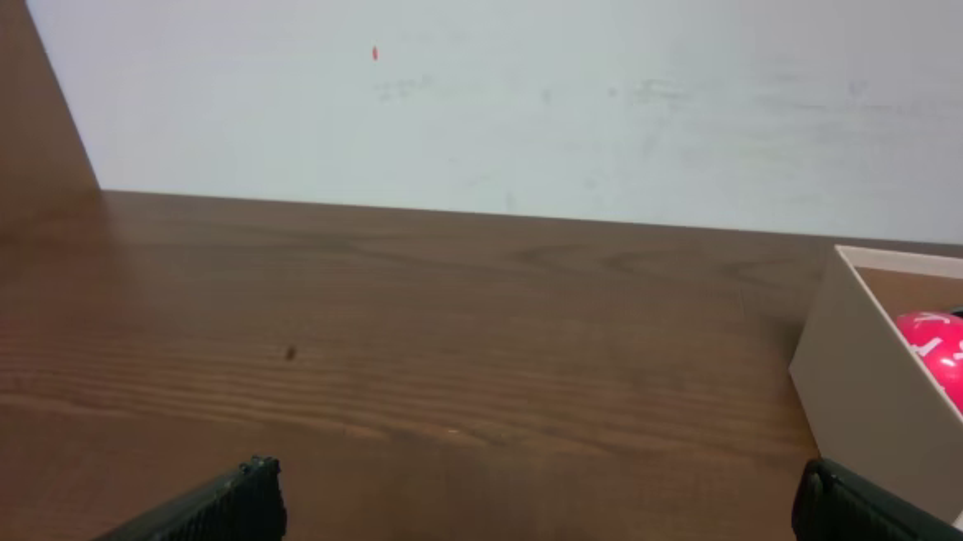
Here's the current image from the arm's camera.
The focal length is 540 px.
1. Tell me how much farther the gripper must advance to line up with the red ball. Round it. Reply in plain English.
0.15 m along the approach axis.
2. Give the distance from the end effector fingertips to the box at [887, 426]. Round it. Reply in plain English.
I'd put it at 0.24 m.
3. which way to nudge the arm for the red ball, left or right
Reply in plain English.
The red ball? right.
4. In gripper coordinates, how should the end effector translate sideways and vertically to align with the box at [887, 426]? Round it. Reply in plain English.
The gripper should go 0.17 m to the right and 0.10 m down.
